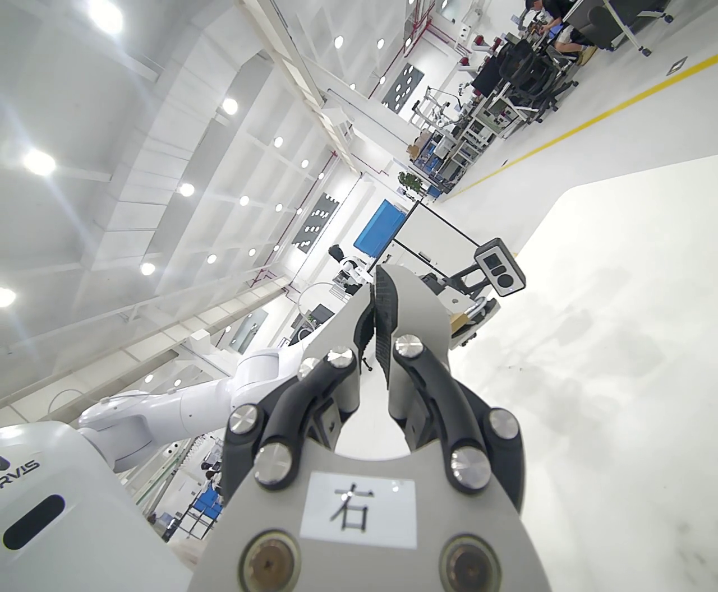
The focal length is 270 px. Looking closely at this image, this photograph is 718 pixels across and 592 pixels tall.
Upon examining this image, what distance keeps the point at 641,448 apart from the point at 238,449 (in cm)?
30.8

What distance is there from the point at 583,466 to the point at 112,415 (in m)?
0.717

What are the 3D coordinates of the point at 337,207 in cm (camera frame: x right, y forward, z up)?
(-63.2, 721.9, 191.1)

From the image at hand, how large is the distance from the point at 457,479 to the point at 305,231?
755.3 centimetres

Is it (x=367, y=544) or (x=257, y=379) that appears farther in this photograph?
(x=257, y=379)

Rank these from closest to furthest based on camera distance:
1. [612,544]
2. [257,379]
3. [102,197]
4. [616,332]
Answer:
1. [612,544]
2. [616,332]
3. [257,379]
4. [102,197]

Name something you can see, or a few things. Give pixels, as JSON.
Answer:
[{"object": "high white beamed ceiling", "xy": [141, 168]}]

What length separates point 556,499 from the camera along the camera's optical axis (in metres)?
0.232

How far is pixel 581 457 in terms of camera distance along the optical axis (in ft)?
0.777

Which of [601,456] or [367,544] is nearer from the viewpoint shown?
[367,544]

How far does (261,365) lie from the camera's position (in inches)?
21.36

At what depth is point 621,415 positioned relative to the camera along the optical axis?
0.230 metres

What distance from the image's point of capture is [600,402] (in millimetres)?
255

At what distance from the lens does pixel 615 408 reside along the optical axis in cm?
23.8

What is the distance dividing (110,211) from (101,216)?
19.1cm

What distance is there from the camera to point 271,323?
7374mm

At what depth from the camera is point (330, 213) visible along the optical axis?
7.261 m

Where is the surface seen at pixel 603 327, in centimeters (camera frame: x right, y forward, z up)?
(28.3, 30.3, -5.8)
